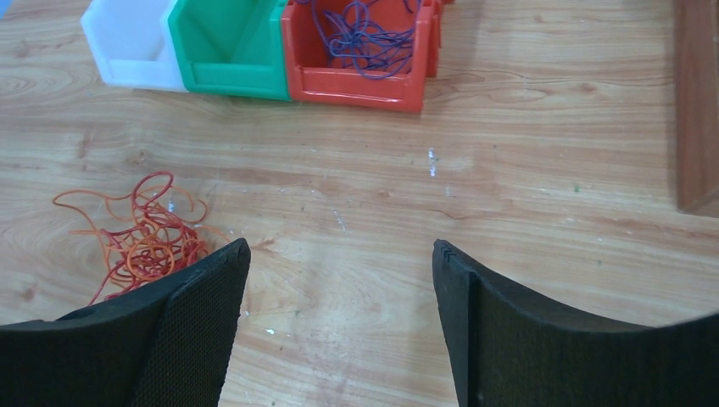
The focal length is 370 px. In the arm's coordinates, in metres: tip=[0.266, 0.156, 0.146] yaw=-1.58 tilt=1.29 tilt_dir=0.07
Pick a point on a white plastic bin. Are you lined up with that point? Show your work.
White plastic bin: pixel (125, 29)
Going straight down, the gripper lands at: (396, 299)
Error right in the picture ≈ -0.287 m
Error up in the picture ≈ 0.300 m
Picture right, in the arm's axes = (cos(yaw), sin(yaw)) = (cos(-1.58), sin(-1.58)) = (-0.009, -1.000)
Picture up, in the arm's axes = (-sin(yaw), cos(yaw)) = (1.000, -0.009)
Move = error right × picture right + error up × picture up = -0.287 × (-0.009, -1.000) + 0.300 × (1.000, -0.009) = (0.303, 0.284) m
New position = tip + move = (0.266, 0.156) + (0.303, 0.284) = (0.569, 0.440) m
Length of the move = √(0.303² + 0.284²) = 0.415 m
Lined up (within 0.02 m)? 0.415 ≥ 0.02, so no
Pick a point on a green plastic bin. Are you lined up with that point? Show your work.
Green plastic bin: pixel (225, 31)
Going straight down, the gripper lands at: (396, 299)
Error right in the picture ≈ -0.167 m
Error up in the picture ≈ 0.280 m
Picture right, in the arm's axes = (cos(yaw), sin(yaw)) = (cos(-1.58), sin(-1.58)) = (-0.009, -1.000)
Picture up, in the arm's axes = (-sin(yaw), cos(yaw)) = (1.000, -0.009)
Move = error right × picture right + error up × picture up = -0.167 × (-0.009, -1.000) + 0.280 × (1.000, -0.009) = (0.282, 0.164) m
New position = tip + move = (0.266, 0.156) + (0.282, 0.164) = (0.548, 0.320) m
Length of the move = √(0.282² + 0.164²) = 0.326 m
Lined up (within 0.02 m)? 0.326 ≥ 0.02, so no
